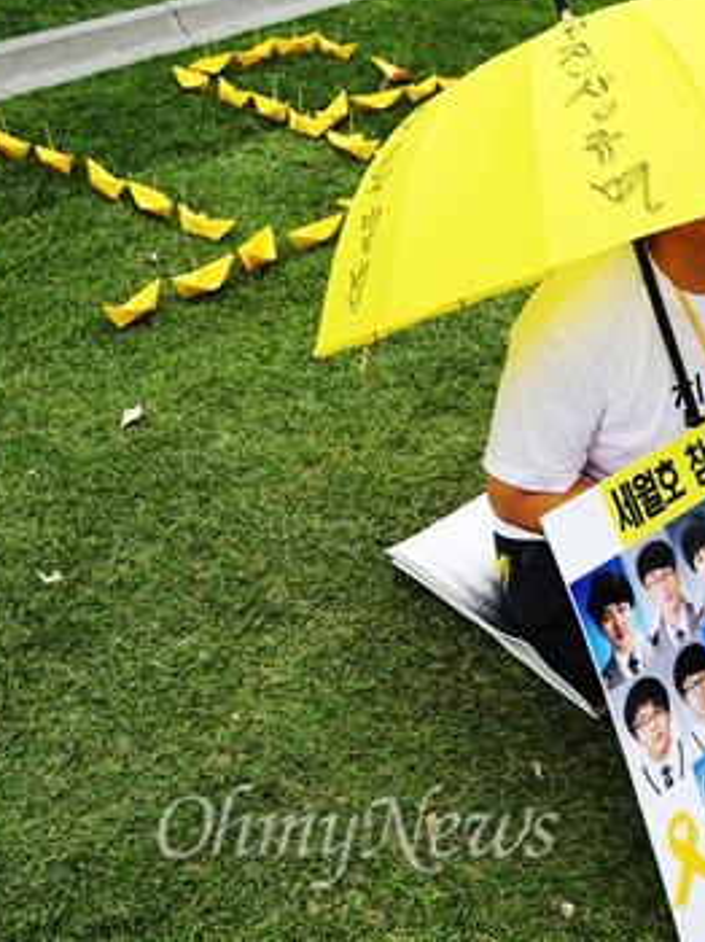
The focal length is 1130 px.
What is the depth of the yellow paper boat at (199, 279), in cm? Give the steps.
Edges: (173, 286), (234, 260)
Actual size: about 24.2 cm
Size in the image = sqrt((234 - 173)^2 + (286 - 260)^2) = 66 px
Depth = focal length * actual size / size in the image = 1130 * 24.2 / 66 = 414.3 cm
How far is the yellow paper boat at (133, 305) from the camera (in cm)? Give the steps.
Edges: (104, 315), (161, 283)
Actual size: about 22.8 cm
Size in the image = sqrt((161 - 104)^2 + (315 - 283)^2) = 65 px
Depth = focal length * actual size / size in the image = 1130 * 22.8 / 65 = 396.4 cm
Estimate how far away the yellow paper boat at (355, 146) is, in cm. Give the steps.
Edges: (326, 131), (374, 153)
Actual size: about 23.1 cm
Size in the image = sqrt((374 - 326)^2 + (153 - 131)^2) = 53 px
Depth = focal length * actual size / size in the image = 1130 * 23.1 / 53 = 492.5 cm
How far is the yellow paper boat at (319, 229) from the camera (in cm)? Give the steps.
Edges: (288, 239), (344, 217)
Actual size: about 23.5 cm
Size in the image = sqrt((344 - 288)^2 + (239 - 217)^2) = 60 px
Depth = focal length * actual size / size in the image = 1130 * 23.5 / 60 = 442.6 cm
